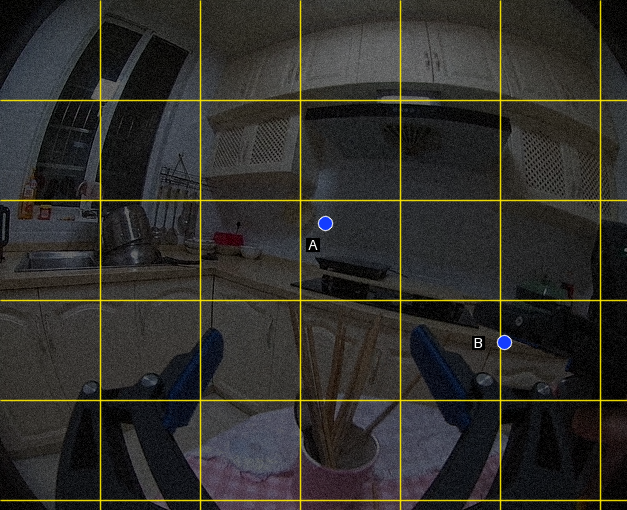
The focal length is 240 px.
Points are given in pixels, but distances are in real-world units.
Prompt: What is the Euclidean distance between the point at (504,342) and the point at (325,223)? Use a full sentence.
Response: The real-world distance between the point at (504,342) and the point at (325,223) is approximately 1187 millimetres.

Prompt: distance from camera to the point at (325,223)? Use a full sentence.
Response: The camera sees the point at (325,223) at a depth of 1496 millimetres.

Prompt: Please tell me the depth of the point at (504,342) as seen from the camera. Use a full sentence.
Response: The photo places the point at (504,342) at a depth of 576 millimetres.

